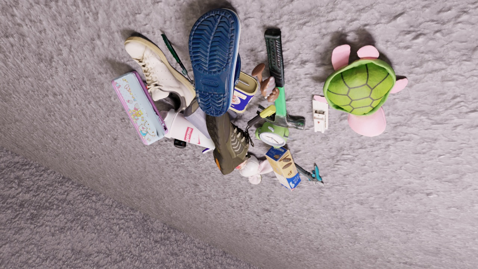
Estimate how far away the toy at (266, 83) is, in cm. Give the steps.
Opposite edges: (256, 65), (274, 100)
True size ≈ 9.0 cm
Size in the image = √((274 - 256)² + (100 - 65)²) = 39 px
Focal length ≈ 340 px
Depth = focal length × true size / size in the image = 340 × 9.0 / 39 = 78.5 cm
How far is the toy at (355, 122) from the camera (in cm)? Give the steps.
Opposite edges: (337, 46), (379, 134)
True size ≈ 20.2 cm
Size in the image = √((379 - 337)² + (134 - 46)²) = 98 px
Depth = focal length × true size / size in the image = 340 × 20.2 / 98 = 70.1 cm
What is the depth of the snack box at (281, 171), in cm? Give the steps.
Opposite edges: (271, 147), (294, 188)
True size ≈ 15.8 cm
Size in the image = √((294 - 271)² + (188 - 147)²) = 47 px
Depth = focal length × true size / size in the image = 340 × 15.8 / 47 = 114.3 cm
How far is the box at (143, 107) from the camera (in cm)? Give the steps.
Opposite edges: (122, 75), (157, 140)
True size ≈ 22.1 cm
Size in the image = √((157 - 122)² + (140 - 75)²) = 74 px
Depth = focal length × true size / size in the image = 340 × 22.1 / 74 = 101.5 cm
